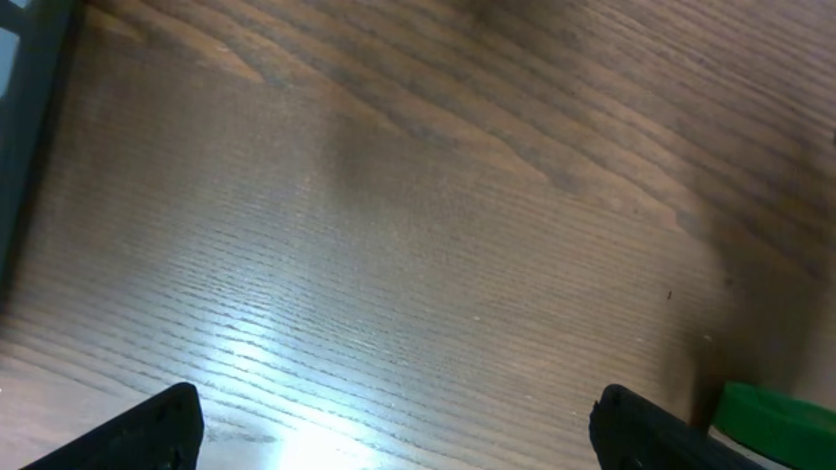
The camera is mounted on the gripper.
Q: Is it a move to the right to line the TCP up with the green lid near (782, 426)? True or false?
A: true
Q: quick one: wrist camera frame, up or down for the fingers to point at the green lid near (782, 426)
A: down
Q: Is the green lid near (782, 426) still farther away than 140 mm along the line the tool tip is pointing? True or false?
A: false
